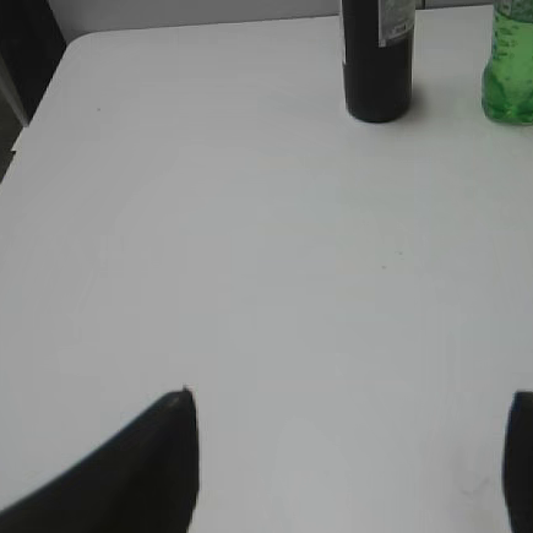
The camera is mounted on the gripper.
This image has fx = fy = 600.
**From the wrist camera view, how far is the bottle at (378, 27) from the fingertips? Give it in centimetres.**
41.5 centimetres

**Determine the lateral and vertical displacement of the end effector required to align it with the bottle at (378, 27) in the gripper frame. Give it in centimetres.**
right 2.6 centimetres, up 9.0 centimetres

